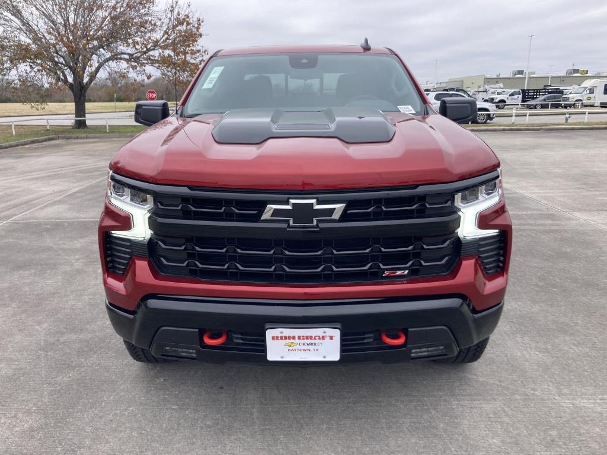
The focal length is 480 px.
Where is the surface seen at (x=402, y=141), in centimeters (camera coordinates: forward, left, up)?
(221, -45, 39)

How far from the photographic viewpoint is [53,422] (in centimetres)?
242

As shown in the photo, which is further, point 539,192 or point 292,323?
point 539,192

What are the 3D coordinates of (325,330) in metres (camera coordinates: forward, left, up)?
(2.04, -0.09, -0.44)

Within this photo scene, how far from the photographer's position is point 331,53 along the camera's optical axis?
3.67 metres

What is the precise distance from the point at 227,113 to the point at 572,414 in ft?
8.05

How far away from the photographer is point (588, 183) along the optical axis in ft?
27.7

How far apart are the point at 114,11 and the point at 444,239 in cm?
2302

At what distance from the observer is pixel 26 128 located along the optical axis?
911 inches

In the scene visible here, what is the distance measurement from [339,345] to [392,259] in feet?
1.42

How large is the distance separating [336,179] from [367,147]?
0.27m

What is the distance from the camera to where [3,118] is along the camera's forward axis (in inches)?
1353

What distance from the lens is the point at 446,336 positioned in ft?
6.93

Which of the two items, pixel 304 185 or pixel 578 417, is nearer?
pixel 304 185

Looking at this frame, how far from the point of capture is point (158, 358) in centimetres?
237

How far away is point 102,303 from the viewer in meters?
3.79

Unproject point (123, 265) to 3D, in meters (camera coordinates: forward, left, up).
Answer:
(2.23, 0.84, -0.18)

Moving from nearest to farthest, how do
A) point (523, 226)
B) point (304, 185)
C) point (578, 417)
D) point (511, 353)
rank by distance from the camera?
1. point (304, 185)
2. point (578, 417)
3. point (511, 353)
4. point (523, 226)

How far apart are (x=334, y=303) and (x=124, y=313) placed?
0.98 metres

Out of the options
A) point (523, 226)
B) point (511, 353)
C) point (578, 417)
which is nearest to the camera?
point (578, 417)

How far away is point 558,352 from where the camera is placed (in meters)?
3.03

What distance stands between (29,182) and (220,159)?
28.4ft
